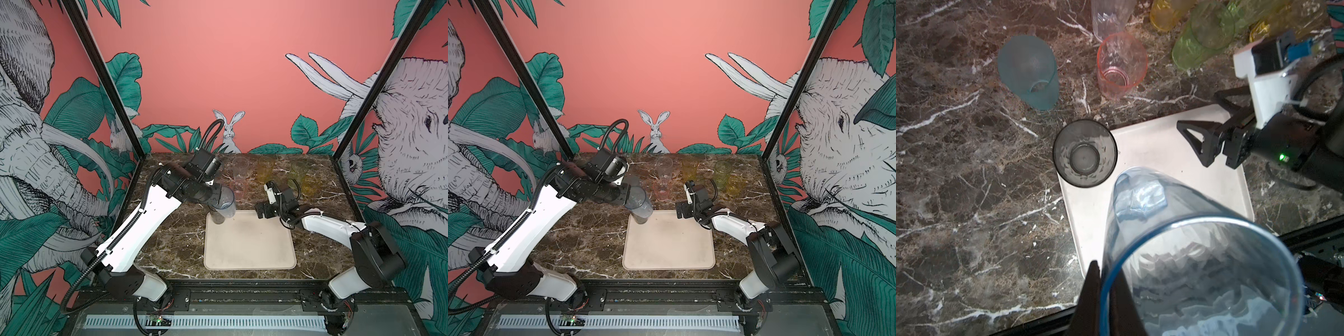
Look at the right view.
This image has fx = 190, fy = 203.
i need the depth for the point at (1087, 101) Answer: Around 38.0 cm.
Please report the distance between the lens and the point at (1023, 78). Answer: About 25.1 cm.
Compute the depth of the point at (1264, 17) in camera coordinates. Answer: Roughly 41.0 cm from the viewpoint.
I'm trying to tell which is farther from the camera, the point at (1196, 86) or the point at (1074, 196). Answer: Probably the point at (1196, 86).
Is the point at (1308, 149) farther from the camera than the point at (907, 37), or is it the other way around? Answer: The point at (907, 37).
